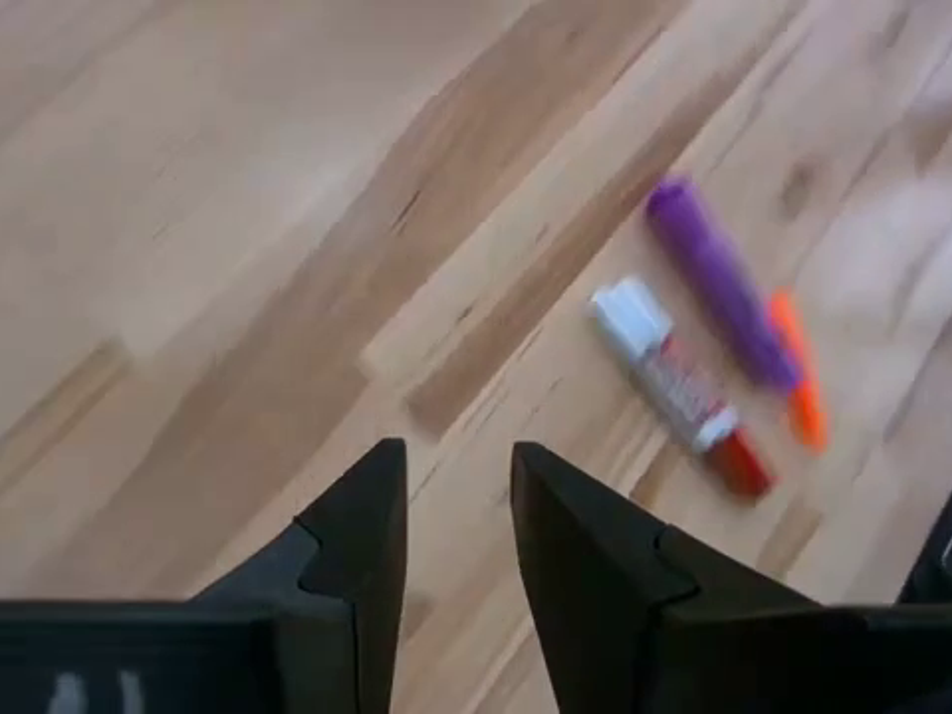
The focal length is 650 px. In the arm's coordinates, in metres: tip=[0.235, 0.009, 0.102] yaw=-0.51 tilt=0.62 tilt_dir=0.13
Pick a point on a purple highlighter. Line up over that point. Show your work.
Purple highlighter: pixel (699, 246)
Where the gripper would land: (281, 428)
Offset right in the image ≈ 0.171 m
Offset up in the image ≈ 0.068 m
Image right, in the arm's axes = (cos(yaw), sin(yaw)) = (cos(-0.51), sin(-0.51)) = (0.873, -0.488)
Image up, in the arm's axes = (-sin(yaw), cos(yaw)) = (0.488, 0.873)
Move = offset right · image right + offset up · image up = 0.171 · (0.873, -0.488) + 0.068 · (0.488, 0.873) = (0.182, -0.024) m
Goal = tip + move = (0.235, 0.009) + (0.182, -0.024) = (0.417, -0.015) m
Distance to move = √(0.182² + (-0.024)²) = 0.184 m
Lined up to begin with (within 0.02 m)? 0.184 ≥ 0.02, so no
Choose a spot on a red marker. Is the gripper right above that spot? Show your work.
Red marker: pixel (699, 417)
Where the gripper would land: (281, 428)
Offset right in the image ≈ 0.186 m
Offset up in the image ≈ -0.003 m
Image right, in the arm's axes = (cos(yaw), sin(yaw)) = (cos(-0.51), sin(-0.51)) = (0.873, -0.488)
Image up, in the arm's axes = (-sin(yaw), cos(yaw)) = (0.488, 0.873)
Move = offset right · image right + offset up · image up = 0.186 · (0.873, -0.488) + (-0.003) · (0.488, 0.873) = (0.161, -0.093) m
Goal = tip + move = (0.235, 0.009) + (0.161, -0.093) = (0.396, -0.084) m
Distance to move = √(0.161² + (-0.093)²) = 0.186 m
Lined up (within 0.02 m)? 0.186 ≥ 0.02, so no
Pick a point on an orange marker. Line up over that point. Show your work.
Orange marker: pixel (806, 395)
Where the gripper would land: (281, 428)
Offset right in the image ≈ 0.266 m
Offset up in the image ≈ 0.006 m
Image right, in the arm's axes = (cos(yaw), sin(yaw)) = (cos(-0.51), sin(-0.51)) = (0.873, -0.488)
Image up, in the arm's axes = (-sin(yaw), cos(yaw)) = (0.488, 0.873)
Move = offset right · image right + offset up · image up = 0.266 · (0.873, -0.488) + 0.006 · (0.488, 0.873) = (0.235, -0.125) m
Goal = tip + move = (0.235, 0.009) + (0.235, -0.125) = (0.470, -0.116) m
Distance to move = √(0.235² + (-0.125)²) = 0.266 m
Lined up to begin with (within 0.02 m)? 0.266 ≥ 0.02, so no
